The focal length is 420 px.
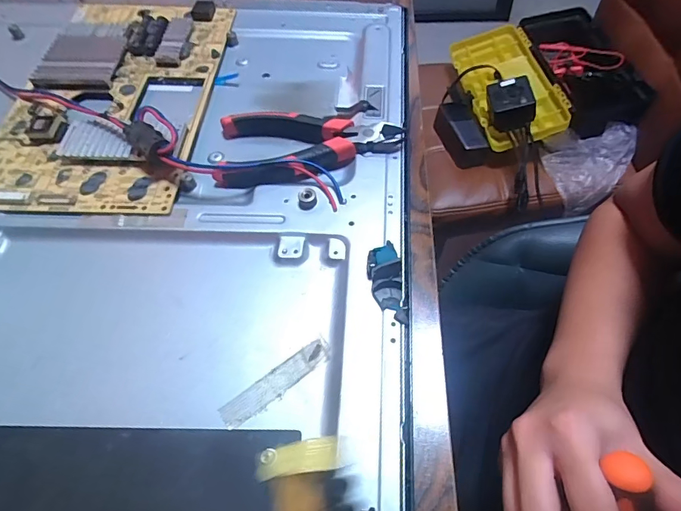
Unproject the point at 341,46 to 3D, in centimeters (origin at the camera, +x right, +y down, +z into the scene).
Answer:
(0.5, -21.2, 44.5)

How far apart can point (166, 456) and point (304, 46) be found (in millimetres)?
395

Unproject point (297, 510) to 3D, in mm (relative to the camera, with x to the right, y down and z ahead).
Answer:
(-20, 126, 201)

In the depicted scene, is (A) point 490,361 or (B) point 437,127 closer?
(A) point 490,361

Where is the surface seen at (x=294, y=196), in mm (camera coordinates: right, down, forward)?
(-34, -46, 341)

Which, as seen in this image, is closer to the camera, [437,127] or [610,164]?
[610,164]

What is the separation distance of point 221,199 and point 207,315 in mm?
101

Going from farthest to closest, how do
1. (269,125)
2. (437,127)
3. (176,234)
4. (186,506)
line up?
(437,127) → (269,125) → (176,234) → (186,506)

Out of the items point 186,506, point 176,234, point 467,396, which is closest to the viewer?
point 186,506

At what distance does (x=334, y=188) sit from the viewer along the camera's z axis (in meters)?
0.34

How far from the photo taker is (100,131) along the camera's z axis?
0.38m

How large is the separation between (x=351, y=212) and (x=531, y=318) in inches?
11.35

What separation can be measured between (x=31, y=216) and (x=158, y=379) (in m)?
0.17

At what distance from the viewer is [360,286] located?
300 mm

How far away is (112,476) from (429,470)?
0.19 m

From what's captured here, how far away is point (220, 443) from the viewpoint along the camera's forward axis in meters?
0.26

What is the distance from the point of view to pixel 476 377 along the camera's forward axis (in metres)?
0.46

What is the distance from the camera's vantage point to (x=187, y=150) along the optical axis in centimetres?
38.6

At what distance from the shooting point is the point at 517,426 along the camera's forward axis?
0.777ft

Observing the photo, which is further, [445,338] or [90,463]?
[445,338]

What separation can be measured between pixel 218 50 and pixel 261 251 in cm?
24.6

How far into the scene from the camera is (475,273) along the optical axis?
0.58 meters

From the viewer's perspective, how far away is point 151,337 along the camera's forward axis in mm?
301
